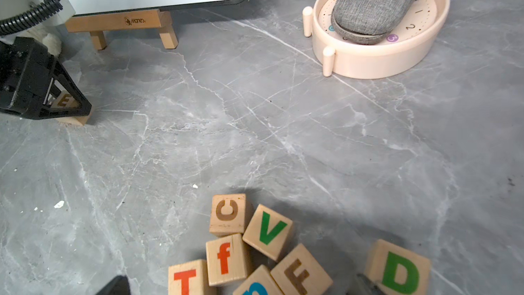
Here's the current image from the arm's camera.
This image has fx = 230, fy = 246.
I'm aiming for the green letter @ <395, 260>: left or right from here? right
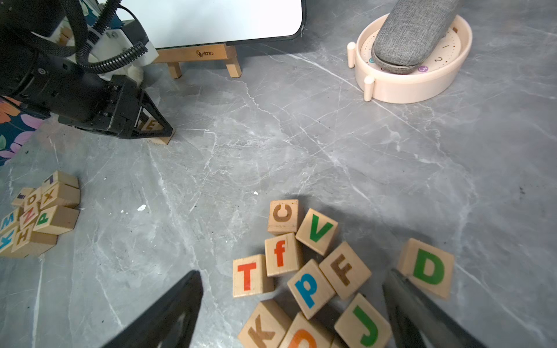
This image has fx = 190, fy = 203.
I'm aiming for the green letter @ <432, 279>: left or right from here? right
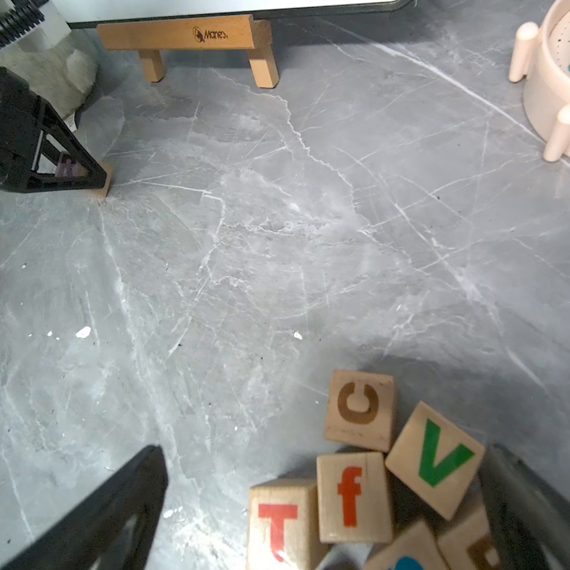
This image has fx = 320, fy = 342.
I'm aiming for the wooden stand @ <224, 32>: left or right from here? left
